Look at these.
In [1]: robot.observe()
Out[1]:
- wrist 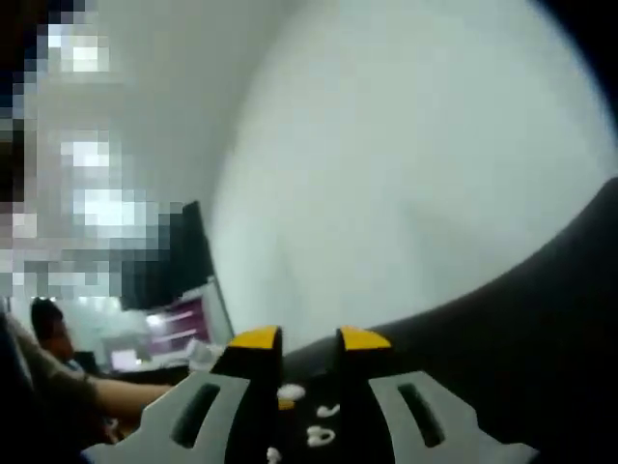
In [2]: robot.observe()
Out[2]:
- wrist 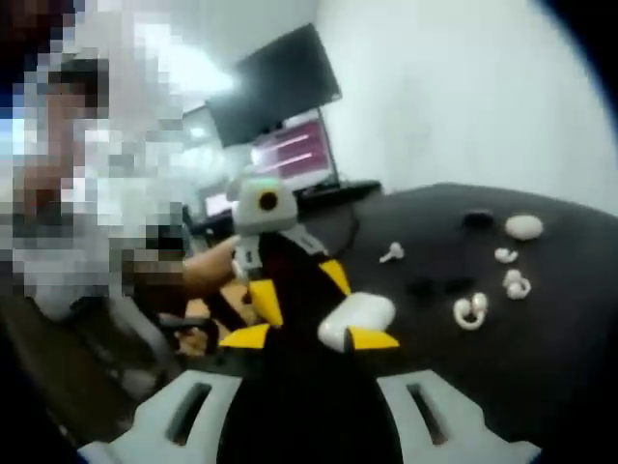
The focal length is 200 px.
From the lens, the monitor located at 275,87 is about 0.644 meters away.
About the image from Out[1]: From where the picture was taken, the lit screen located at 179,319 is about 0.691 meters away.
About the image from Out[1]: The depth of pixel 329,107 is 0.642 meters.
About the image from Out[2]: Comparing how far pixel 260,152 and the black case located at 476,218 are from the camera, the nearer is the black case located at 476,218.
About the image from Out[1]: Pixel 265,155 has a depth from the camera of 1.037 meters.
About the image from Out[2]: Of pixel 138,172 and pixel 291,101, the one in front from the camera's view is pixel 291,101.
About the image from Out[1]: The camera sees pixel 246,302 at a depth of 1.545 meters.
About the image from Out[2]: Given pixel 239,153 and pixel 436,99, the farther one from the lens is pixel 239,153.
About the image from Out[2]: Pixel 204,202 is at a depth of 2.390 meters.
